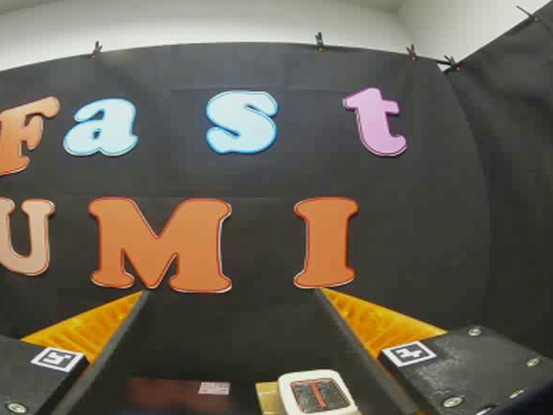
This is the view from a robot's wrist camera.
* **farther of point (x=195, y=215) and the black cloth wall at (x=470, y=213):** the black cloth wall at (x=470, y=213)
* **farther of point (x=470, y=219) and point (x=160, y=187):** point (x=470, y=219)
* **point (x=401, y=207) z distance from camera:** 29.7 in
